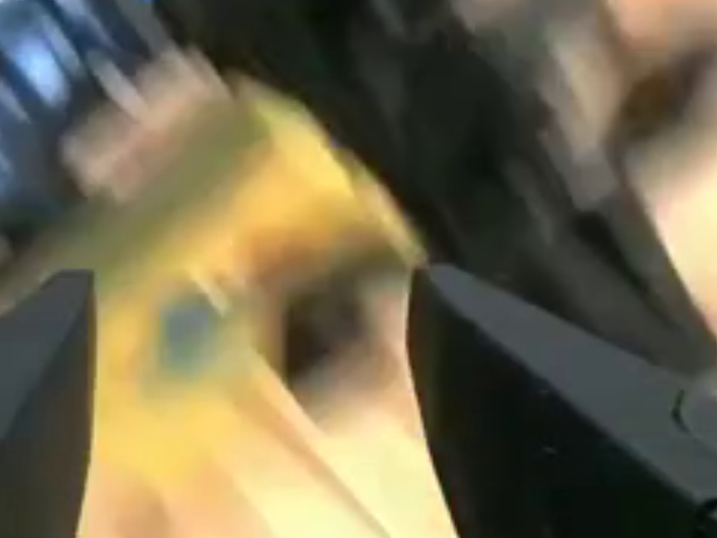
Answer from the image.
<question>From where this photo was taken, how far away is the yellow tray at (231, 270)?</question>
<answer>726 mm</answer>
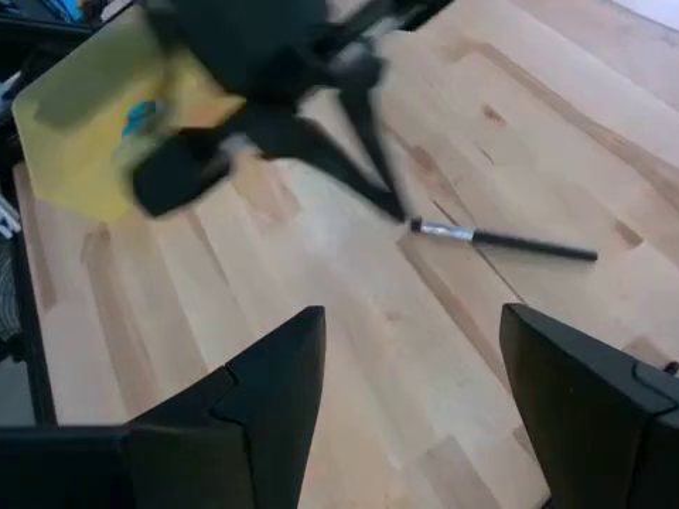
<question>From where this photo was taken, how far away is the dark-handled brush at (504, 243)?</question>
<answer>318 mm</answer>
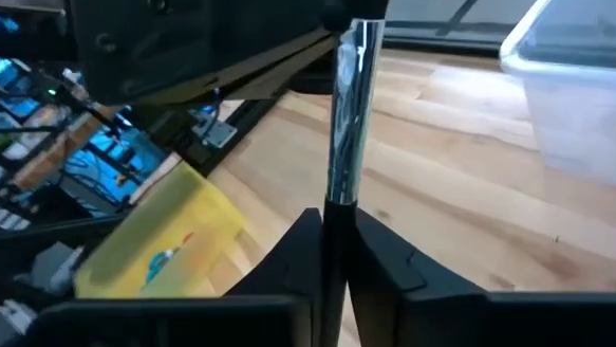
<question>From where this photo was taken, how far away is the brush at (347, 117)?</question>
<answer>80 mm</answer>
